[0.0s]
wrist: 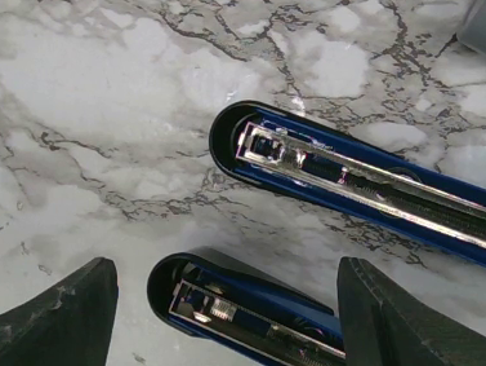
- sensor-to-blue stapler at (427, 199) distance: 18.2 centimetres
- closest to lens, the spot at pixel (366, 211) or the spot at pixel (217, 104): The spot at pixel (366, 211)
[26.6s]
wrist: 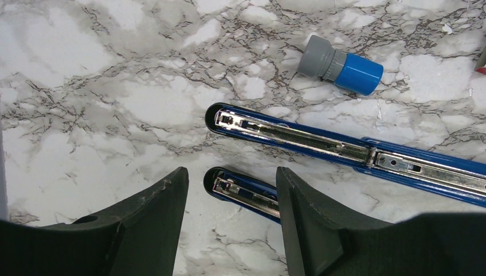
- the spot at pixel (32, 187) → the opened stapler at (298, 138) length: 29.9 centimetres
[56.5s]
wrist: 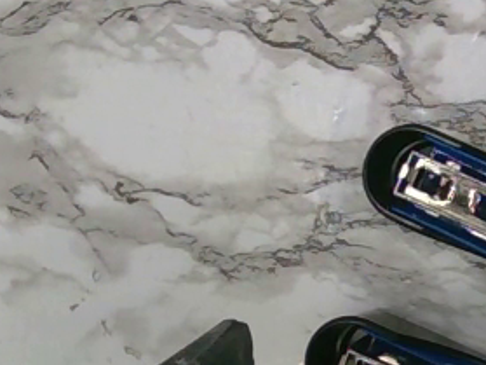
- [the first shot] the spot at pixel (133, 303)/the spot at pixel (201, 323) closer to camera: The spot at pixel (201, 323)
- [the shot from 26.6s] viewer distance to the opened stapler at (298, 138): 20.8 centimetres
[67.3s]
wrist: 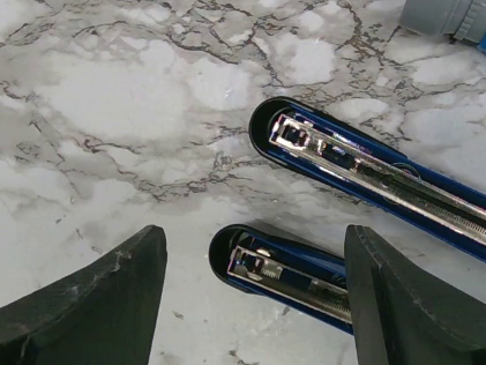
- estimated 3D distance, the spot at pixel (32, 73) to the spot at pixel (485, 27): 21.8 centimetres
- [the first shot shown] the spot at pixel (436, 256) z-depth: 20.6 centimetres
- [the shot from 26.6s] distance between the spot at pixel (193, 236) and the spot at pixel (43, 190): 18.1 centimetres
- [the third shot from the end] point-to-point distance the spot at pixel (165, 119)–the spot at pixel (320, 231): 21.4 centimetres
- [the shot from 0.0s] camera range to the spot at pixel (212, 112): 21.7 centimetres
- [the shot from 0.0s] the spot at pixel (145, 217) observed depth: 22.5 centimetres
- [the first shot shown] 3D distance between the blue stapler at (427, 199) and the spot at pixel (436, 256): 3.4 centimetres
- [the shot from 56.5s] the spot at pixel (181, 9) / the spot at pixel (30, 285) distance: 10.8 centimetres
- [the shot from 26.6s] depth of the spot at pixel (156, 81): 25.0 centimetres
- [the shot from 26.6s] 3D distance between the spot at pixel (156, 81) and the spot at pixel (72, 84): 9.8 centimetres
